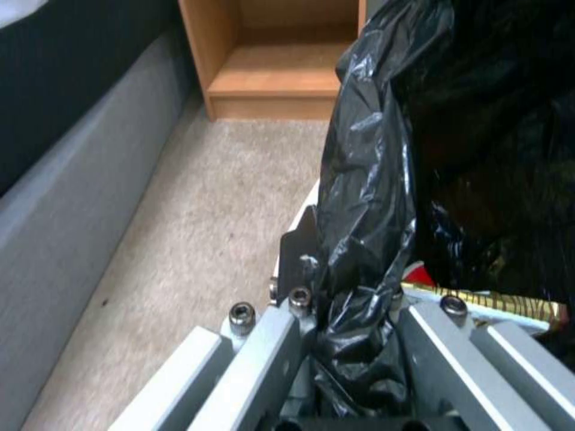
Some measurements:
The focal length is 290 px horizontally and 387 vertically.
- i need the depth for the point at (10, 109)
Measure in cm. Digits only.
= 37.0
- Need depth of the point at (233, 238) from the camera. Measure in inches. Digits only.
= 21.0
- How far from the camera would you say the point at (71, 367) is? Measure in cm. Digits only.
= 43.7
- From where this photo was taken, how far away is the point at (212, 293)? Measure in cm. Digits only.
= 47.7
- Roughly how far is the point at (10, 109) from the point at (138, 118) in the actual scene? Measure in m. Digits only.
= 0.236
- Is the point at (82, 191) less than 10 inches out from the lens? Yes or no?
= no
